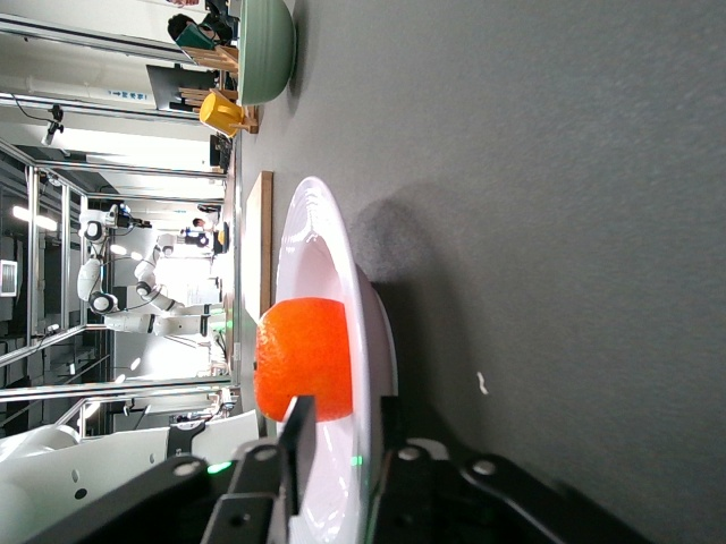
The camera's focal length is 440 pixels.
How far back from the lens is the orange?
7.6 inches
